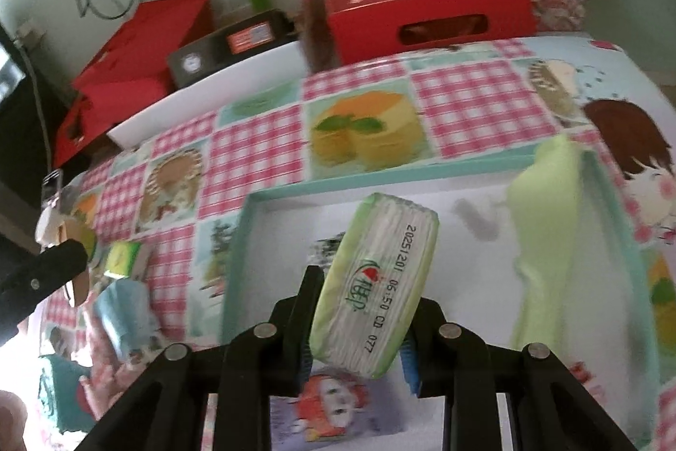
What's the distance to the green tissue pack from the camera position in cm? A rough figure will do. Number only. 8
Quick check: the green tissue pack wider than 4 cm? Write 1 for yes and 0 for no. 0
